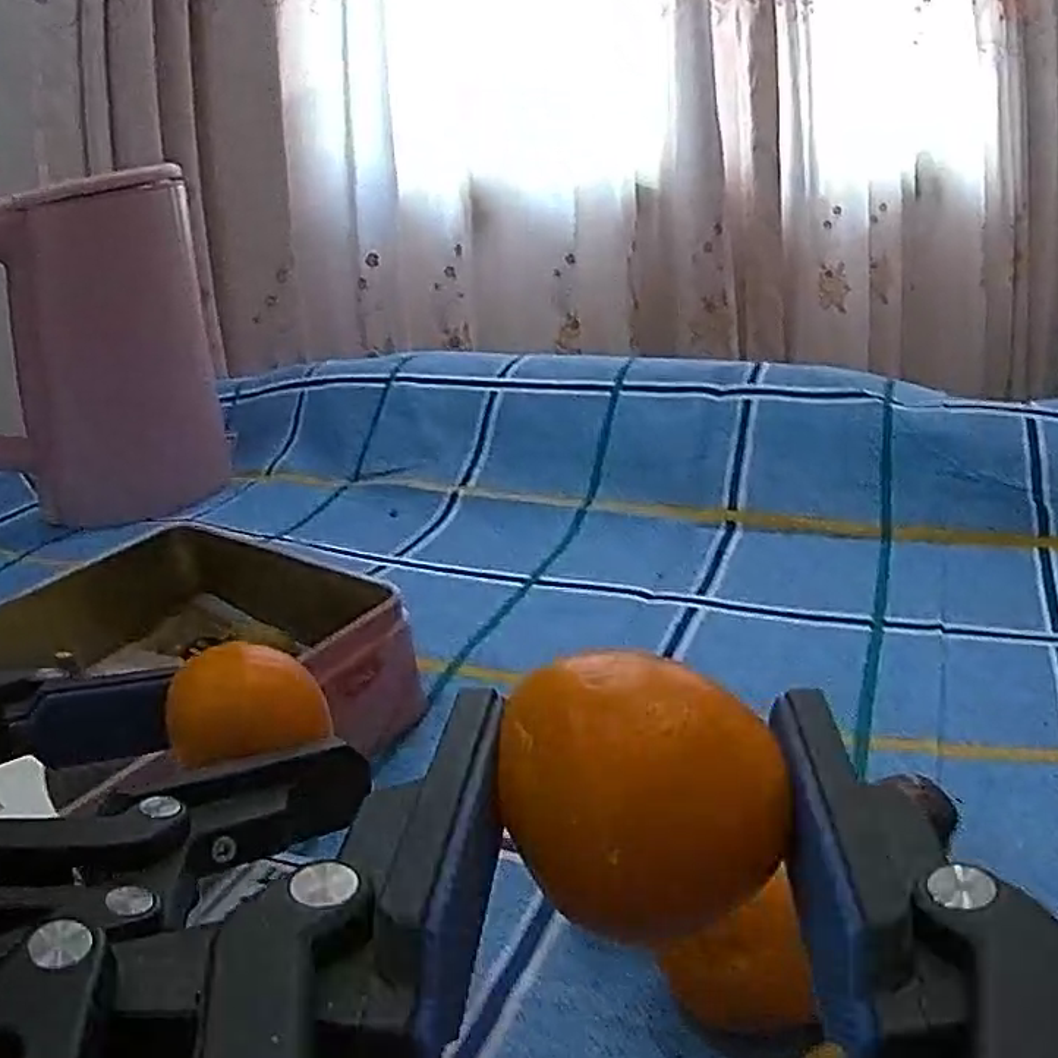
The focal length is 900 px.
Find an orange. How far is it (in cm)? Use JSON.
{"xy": [642, 786], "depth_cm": 9.4}
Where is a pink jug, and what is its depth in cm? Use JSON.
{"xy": [113, 362], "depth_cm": 47.3}
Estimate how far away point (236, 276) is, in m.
1.087
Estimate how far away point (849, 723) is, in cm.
29.2
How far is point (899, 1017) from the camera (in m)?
0.064
